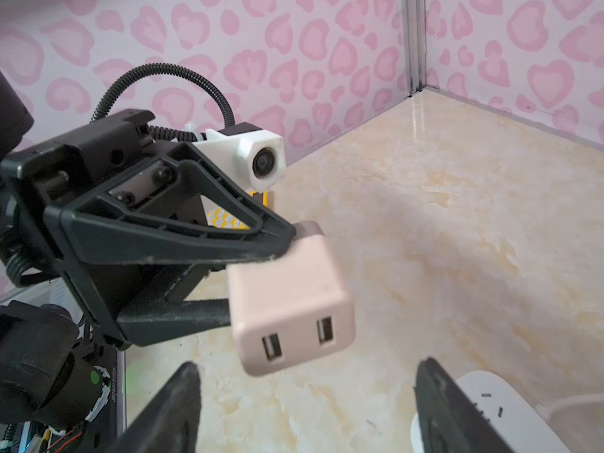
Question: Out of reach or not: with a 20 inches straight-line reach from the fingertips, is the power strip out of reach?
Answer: No

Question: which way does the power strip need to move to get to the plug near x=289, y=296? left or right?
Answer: Left

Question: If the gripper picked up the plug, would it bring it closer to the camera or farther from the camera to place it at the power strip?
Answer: Farther

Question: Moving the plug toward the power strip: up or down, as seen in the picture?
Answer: Down

